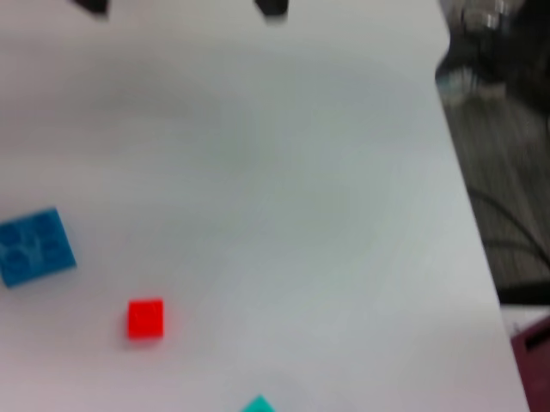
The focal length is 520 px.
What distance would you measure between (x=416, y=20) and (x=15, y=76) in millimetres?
292

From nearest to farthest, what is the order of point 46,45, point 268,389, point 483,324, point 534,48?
point 268,389 < point 483,324 < point 46,45 < point 534,48

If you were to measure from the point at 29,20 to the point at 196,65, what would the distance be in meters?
0.112

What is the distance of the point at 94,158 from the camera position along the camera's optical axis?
0.959ft

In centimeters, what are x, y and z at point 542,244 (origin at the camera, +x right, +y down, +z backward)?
(69.3, 8.7, -134.1)

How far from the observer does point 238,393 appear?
23.5 centimetres

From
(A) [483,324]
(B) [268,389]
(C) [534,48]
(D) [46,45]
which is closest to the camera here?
(B) [268,389]

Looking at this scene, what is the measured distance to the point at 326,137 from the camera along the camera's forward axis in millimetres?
330

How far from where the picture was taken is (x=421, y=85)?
1.217 feet

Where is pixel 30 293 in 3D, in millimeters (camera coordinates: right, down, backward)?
(-110, 39, -245)

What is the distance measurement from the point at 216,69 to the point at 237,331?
0.594 ft

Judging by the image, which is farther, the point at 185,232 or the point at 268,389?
the point at 185,232

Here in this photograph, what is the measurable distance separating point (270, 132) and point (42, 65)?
0.146 m

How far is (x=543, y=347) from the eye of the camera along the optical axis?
2.014ft

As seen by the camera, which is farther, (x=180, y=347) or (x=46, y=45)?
(x=46, y=45)

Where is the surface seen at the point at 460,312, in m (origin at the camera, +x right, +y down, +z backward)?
(0.099, 0.054, -0.275)

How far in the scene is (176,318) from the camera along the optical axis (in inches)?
9.81

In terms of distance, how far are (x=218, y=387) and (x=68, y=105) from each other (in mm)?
187

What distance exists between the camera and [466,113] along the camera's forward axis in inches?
61.34

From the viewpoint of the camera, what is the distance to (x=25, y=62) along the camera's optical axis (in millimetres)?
324

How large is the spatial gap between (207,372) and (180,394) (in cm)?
1.5

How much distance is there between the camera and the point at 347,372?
9.77 inches

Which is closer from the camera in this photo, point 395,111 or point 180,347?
point 180,347
